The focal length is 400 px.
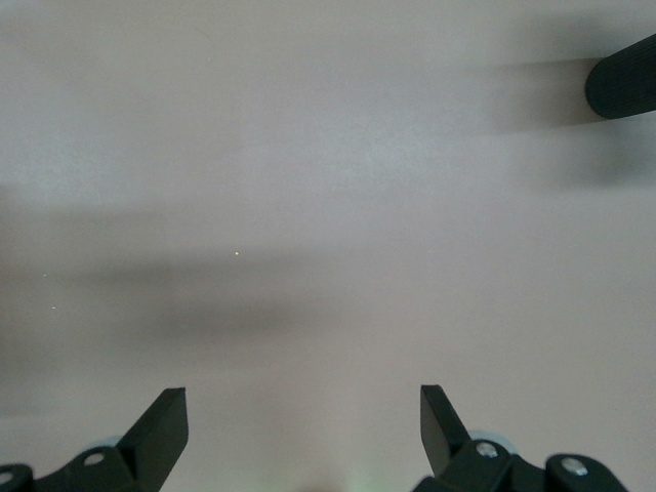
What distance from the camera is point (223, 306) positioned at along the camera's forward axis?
65.0cm

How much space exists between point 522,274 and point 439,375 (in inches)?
8.64

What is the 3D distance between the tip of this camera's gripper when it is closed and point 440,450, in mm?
60

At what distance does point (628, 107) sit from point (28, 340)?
0.990 metres

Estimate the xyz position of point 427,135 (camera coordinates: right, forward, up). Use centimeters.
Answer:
(15.3, 62.0, 17.5)

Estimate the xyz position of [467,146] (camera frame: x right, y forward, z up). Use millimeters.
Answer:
(217, 624, 160)

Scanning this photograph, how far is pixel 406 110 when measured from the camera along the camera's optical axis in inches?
24.19

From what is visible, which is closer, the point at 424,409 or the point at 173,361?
the point at 424,409

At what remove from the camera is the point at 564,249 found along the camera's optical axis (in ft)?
2.129

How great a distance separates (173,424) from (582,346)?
728 mm

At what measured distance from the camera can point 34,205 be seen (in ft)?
2.039

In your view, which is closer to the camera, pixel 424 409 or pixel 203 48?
pixel 424 409

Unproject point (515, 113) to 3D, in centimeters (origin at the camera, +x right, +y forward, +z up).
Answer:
(29.0, 61.9, 21.1)

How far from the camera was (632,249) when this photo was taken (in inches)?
25.63

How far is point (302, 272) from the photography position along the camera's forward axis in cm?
64.5

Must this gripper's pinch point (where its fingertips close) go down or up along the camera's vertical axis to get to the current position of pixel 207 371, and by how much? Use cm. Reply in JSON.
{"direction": "down", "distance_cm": 14.9}

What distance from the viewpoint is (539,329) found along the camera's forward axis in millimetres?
667

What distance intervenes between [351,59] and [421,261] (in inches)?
13.15

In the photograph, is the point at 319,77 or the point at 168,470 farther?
the point at 319,77

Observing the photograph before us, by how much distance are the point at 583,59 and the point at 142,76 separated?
0.679m

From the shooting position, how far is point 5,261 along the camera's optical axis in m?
0.632

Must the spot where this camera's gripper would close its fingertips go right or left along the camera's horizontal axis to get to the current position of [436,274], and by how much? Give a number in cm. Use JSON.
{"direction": "right", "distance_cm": 18.4}

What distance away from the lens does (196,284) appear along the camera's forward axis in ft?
2.113

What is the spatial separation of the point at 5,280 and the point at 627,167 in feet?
3.352

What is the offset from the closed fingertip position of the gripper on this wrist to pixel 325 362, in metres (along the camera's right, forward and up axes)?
(0.002, 0.503, -0.133)
